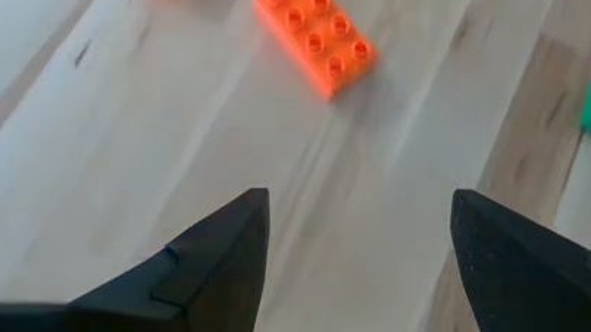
From the camera's point of view, is pixel [43, 231] more than 150 millimetres away? Answer yes or no.
Yes

Checking: how far is pixel [409, 237] from my camera right now? Answer in millimeters.
I'd say 237 millimetres.

camera to pixel [171, 97] distance pls
Answer in millimeters.
Maybe 244 millimetres.

Give the depth of pixel [56, 60] relative to the camera. Answer in millimeters.
I'd say 244 millimetres.

Checking: how far is pixel [56, 60] from pixel [409, 237]? Answer in millimeters.
Around 199 millimetres, point to point.

